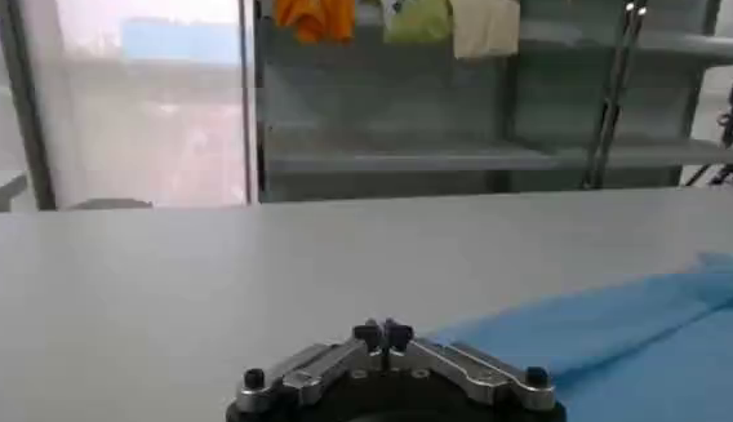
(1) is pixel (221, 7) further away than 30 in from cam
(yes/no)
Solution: Yes.
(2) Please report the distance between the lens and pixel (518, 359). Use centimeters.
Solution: 26.9 cm.
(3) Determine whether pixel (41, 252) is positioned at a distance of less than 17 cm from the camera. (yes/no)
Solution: No.
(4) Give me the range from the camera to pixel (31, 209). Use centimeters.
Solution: 145.7 cm.
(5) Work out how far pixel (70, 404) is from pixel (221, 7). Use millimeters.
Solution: 1441 mm.
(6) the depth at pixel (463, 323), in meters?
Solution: 0.313 m.
